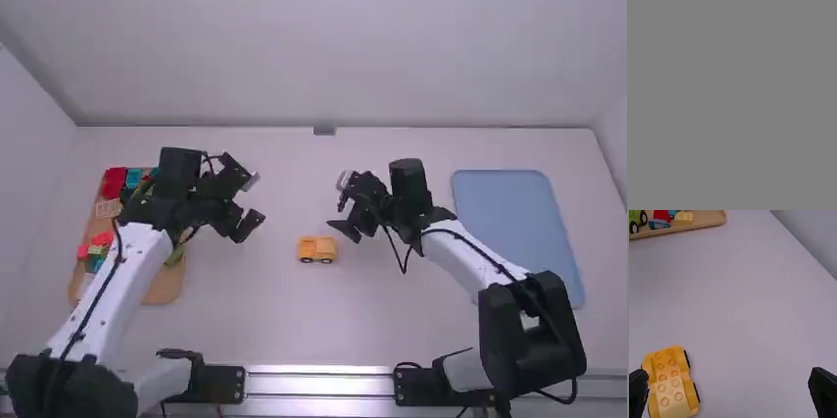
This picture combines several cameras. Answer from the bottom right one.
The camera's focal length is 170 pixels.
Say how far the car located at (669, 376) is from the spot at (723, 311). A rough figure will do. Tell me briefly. ~14 cm
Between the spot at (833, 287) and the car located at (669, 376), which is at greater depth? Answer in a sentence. The more distant is the spot at (833, 287).
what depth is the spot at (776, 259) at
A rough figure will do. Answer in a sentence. That's 41 cm.
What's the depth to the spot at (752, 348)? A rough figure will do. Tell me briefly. Maybe 28 cm.
